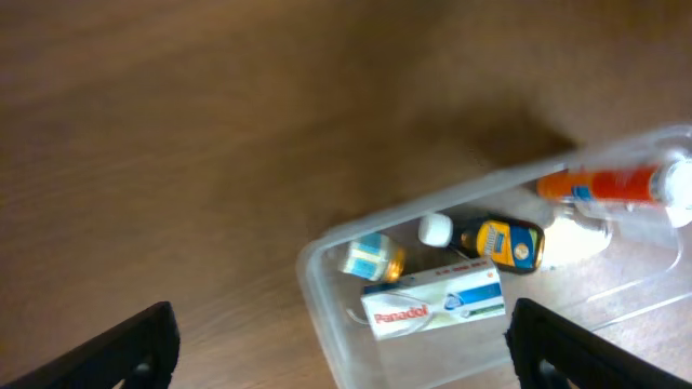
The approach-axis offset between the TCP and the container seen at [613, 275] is 22.8 cm.
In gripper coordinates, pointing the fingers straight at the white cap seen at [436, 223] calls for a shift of 8.2 cm to the right and 9.3 cm down.
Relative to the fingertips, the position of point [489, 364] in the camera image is lower.
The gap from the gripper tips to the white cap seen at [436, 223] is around 24.4 cm.
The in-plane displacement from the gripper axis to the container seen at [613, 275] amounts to 28.7 cm to the right and 16.9 cm down.
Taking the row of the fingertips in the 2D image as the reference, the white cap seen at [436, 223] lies above it.
